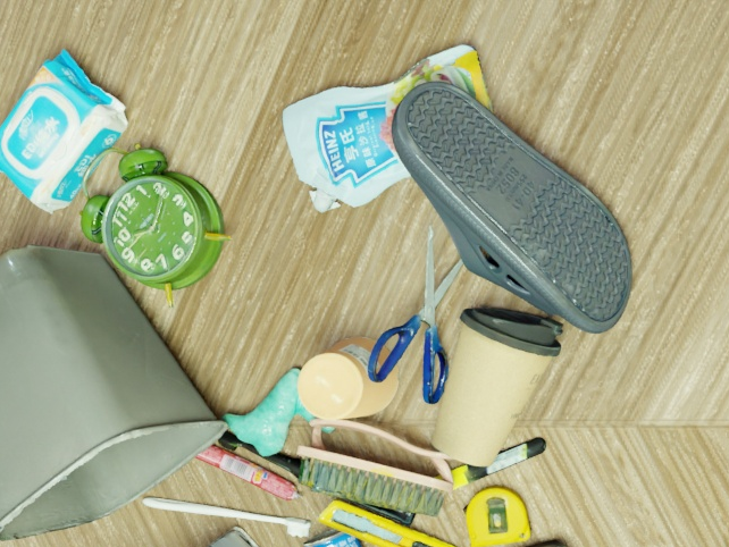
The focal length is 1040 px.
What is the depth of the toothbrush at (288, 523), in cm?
105.8
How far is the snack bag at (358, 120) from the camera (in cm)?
96.0
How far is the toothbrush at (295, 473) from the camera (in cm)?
102.3
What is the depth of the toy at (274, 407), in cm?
101.6
